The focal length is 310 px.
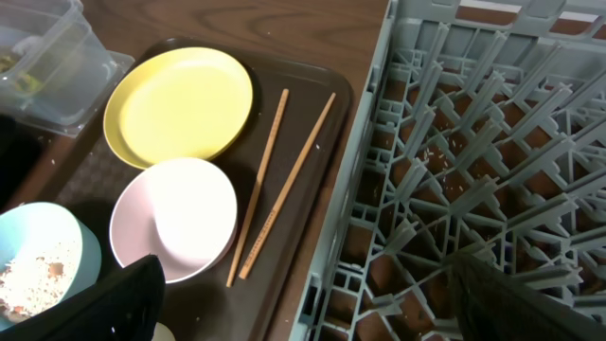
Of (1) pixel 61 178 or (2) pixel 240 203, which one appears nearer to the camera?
(2) pixel 240 203

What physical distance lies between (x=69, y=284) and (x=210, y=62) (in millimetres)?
299

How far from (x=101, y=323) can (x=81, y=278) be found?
11.02 inches

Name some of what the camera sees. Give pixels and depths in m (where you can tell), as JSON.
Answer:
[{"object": "dishwasher rack", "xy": [492, 170]}, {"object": "chopsticks", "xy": [288, 186], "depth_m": 0.335}]

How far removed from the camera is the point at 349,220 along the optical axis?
304mm

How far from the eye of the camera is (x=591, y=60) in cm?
32.5

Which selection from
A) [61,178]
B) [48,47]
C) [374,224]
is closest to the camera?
[374,224]

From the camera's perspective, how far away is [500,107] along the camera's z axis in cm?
34.2

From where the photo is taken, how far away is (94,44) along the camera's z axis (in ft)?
1.27

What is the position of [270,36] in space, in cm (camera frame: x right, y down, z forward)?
(-4.3, -19.3, 44.6)

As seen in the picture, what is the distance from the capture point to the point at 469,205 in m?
0.27

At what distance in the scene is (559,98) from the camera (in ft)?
0.89

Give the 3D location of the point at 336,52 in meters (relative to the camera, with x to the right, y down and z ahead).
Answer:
(0.050, -0.160, 0.423)

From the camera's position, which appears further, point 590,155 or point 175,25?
point 175,25

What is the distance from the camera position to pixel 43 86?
13.37 inches

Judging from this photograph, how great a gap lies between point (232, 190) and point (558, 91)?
30.4 centimetres

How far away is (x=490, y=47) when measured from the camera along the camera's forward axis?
32.1 cm

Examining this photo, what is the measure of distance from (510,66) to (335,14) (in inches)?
9.62
